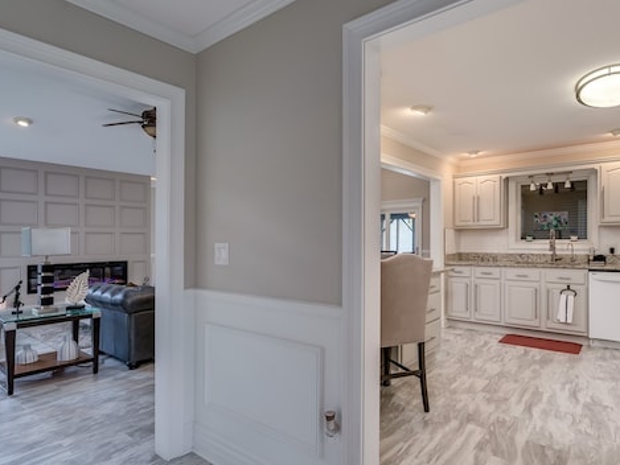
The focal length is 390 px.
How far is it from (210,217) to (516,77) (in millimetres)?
2563

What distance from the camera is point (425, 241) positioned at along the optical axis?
6780 mm

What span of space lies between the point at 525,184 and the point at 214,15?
5127mm

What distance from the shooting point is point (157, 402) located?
90.9 inches

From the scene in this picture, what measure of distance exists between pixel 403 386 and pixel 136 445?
2.09 meters

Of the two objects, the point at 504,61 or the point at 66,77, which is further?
the point at 504,61

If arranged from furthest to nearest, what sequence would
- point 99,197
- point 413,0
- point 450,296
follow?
1. point 99,197
2. point 450,296
3. point 413,0

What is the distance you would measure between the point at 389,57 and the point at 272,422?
2.45 metres

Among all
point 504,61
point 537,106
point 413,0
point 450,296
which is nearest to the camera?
point 413,0

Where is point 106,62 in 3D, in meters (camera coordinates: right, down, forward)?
(-1.06, -0.88, 2.07)

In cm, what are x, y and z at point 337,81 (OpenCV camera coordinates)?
(13, -67, 174)

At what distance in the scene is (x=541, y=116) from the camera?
13.0 ft

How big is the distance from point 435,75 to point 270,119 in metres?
1.68

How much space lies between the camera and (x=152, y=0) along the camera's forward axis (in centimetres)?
202

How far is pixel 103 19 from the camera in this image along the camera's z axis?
81.2 inches

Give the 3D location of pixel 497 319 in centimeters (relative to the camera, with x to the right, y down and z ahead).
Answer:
(259, 120, 527)

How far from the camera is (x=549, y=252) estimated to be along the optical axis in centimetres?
538

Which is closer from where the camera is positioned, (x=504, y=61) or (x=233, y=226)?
(x=233, y=226)

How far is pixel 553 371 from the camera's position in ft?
12.0

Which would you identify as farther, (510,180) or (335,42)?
(510,180)

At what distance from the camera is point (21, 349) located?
3.60 m

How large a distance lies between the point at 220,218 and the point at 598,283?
459 centimetres

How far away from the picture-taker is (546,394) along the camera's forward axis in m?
3.11
